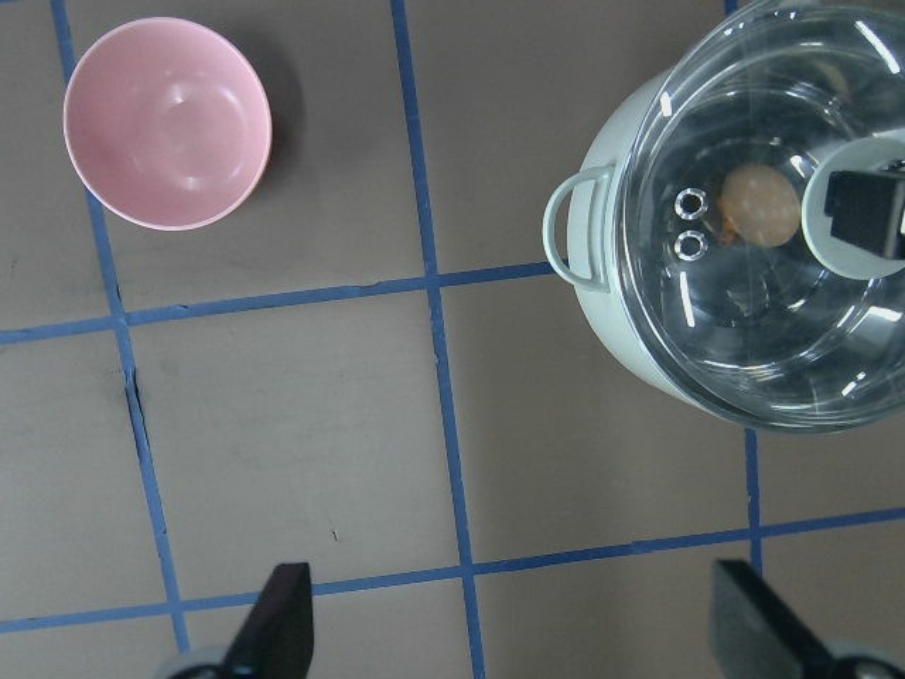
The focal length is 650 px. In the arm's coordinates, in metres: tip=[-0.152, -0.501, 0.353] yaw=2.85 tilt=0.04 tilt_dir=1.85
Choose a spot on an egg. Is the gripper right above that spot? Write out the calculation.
Egg: pixel (758, 201)
Going straight down, the gripper lands at: (462, 352)
Error right in the image: about 0.189 m
Error up in the image: about 0.109 m
Image right, in the arm's axes = (cos(yaw), sin(yaw)) = (cos(2.85), sin(2.85)) = (-0.958, 0.287)
Image up, in the arm's axes = (-sin(yaw), cos(yaw)) = (-0.287, -0.958)
Move = error right * image right + error up * image up = 0.189 * (-0.958, 0.287) + 0.109 * (-0.287, -0.958) = (-0.212, -0.050) m
Target = tip + move = (-0.152, -0.501) + (-0.212, -0.050) = (-0.364, -0.551) m
Distance to move = sqrt((-0.212)^2 + (-0.050)^2) = 0.218 m
Lined up (within 0.02 m)? 0.218 >= 0.02, so no
